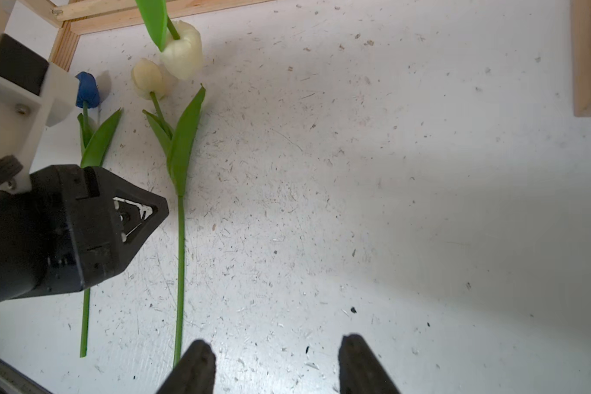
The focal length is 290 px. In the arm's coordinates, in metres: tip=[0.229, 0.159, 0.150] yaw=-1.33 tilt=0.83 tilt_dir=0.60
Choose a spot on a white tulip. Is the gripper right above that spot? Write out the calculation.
White tulip: at (147, 76)
Where the gripper would land: (339, 317)
Gap right in the image ≈ -0.198 m
Gap up in the image ≈ 0.235 m
Image right, in the arm's axes = (cos(yaw), sin(yaw)) = (cos(-1.33), sin(-1.33)) = (0.238, -0.971)
Image up, in the arm's axes = (-sin(yaw), cos(yaw)) = (0.971, 0.238)
Move = gap right · image right + gap up · image up = -0.198 · (0.238, -0.971) + 0.235 · (0.971, 0.238) = (0.181, 0.248) m
Goal = tip + move = (0.229, 0.159) + (0.181, 0.248) = (0.410, 0.407) m
Distance to move = √(0.181² + 0.248²) = 0.307 m
Lined up (within 0.02 m)? 0.307 ≥ 0.02, so no
